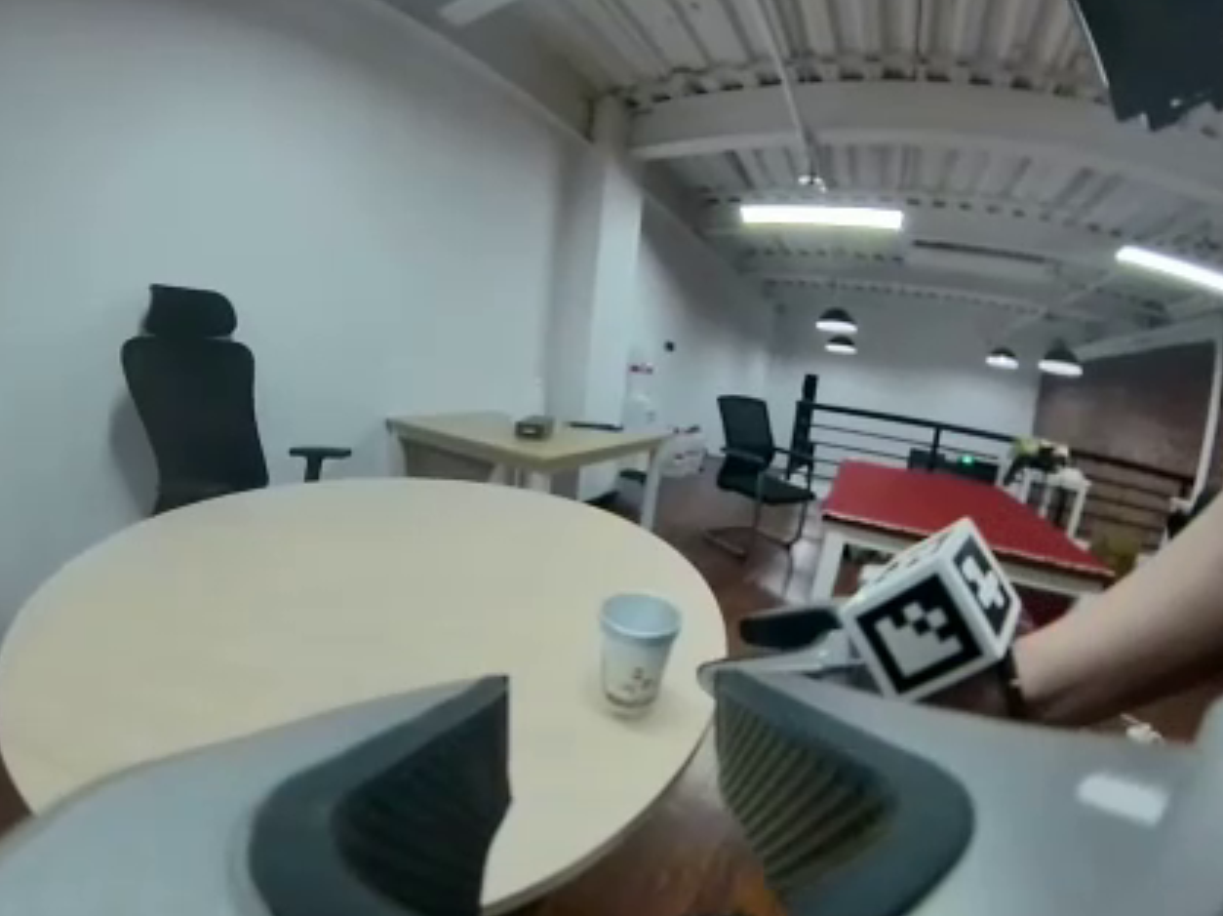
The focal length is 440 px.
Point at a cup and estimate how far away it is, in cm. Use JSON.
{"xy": [642, 651], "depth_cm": 34.6}
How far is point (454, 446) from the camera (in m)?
1.57
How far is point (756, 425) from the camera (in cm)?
251.7
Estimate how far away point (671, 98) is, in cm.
220.1
